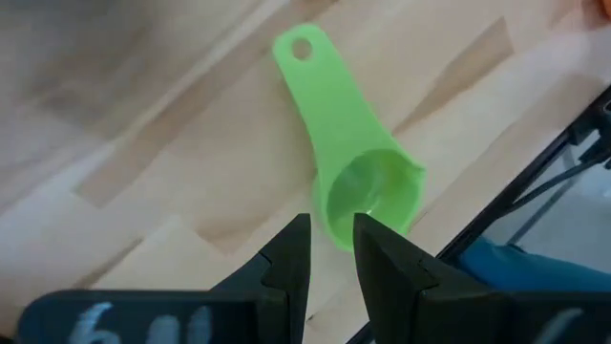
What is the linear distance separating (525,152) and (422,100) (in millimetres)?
134

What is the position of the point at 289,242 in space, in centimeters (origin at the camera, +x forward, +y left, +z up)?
(8.1, 0.5, -1.8)

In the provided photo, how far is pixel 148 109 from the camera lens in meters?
0.154

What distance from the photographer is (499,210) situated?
0.892ft

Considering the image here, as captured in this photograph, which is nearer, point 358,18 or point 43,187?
point 43,187

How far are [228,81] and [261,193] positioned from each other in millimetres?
69

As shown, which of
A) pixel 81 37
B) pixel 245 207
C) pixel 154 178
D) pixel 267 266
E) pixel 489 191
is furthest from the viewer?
pixel 489 191

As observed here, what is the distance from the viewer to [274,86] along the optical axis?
17.4 cm

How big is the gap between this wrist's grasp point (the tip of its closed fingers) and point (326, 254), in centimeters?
12.5

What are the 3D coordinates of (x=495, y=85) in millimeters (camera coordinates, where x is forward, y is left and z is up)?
(235, -145, 68)

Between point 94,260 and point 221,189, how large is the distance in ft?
0.255

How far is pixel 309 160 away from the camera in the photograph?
19.7 cm

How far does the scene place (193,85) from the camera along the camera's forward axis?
0.158 meters

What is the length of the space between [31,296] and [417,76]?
0.260 m

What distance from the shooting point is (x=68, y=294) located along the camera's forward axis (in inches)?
1.38

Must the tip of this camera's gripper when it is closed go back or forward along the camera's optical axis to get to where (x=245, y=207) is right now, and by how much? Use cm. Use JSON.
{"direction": "forward", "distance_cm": 8.2}

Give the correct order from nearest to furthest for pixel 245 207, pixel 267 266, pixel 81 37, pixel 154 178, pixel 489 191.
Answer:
1. pixel 267 266
2. pixel 81 37
3. pixel 154 178
4. pixel 245 207
5. pixel 489 191

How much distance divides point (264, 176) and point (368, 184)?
0.227 ft

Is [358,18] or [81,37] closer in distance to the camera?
[81,37]

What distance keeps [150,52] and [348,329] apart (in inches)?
9.91

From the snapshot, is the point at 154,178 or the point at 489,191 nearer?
the point at 154,178

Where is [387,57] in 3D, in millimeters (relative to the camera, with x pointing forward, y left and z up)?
(194, -50, 73)

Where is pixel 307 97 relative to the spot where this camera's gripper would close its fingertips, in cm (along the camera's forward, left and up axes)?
(6.7, 1.0, 6.3)

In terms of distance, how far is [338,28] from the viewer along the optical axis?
176 millimetres

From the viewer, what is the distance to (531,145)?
27.5 centimetres

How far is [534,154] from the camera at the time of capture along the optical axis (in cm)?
28.1

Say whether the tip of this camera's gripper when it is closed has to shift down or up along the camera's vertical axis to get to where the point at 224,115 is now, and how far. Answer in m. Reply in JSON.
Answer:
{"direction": "up", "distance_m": 0.052}
